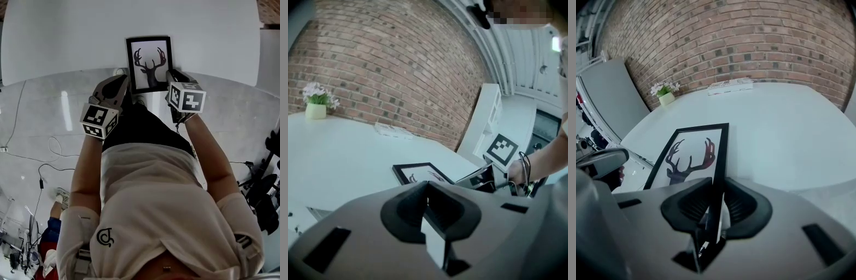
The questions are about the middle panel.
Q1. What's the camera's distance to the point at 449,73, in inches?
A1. 29.5 inches.

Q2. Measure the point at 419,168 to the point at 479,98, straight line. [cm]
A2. 142.8 centimetres.

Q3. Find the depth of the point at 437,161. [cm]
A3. 39.2 centimetres.

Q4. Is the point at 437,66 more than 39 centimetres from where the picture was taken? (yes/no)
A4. Yes.

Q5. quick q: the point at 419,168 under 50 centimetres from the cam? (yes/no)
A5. Yes.

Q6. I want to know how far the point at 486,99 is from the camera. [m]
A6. 1.036 metres.

